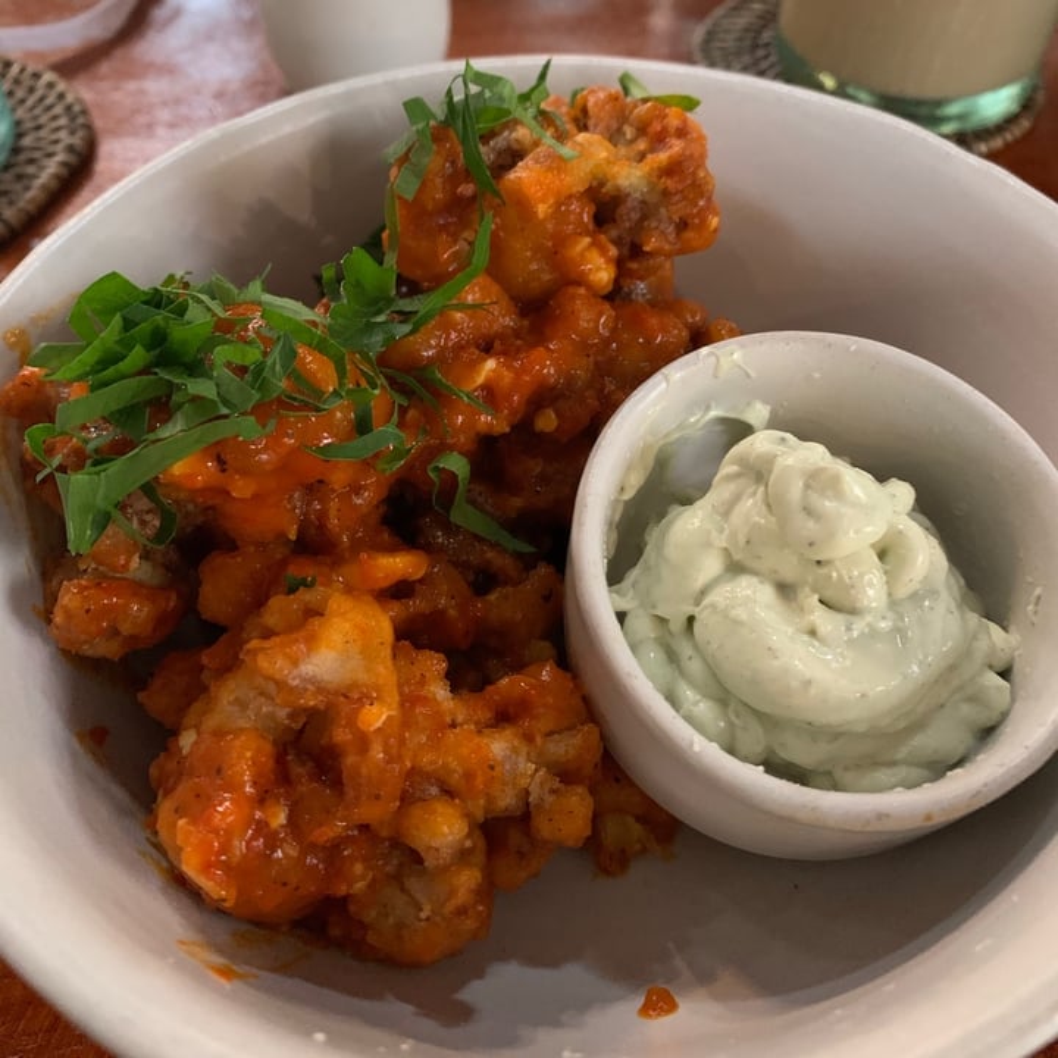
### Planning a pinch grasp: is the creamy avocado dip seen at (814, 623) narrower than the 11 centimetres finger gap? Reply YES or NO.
YES

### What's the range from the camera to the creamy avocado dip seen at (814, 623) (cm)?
around 21.1 centimetres

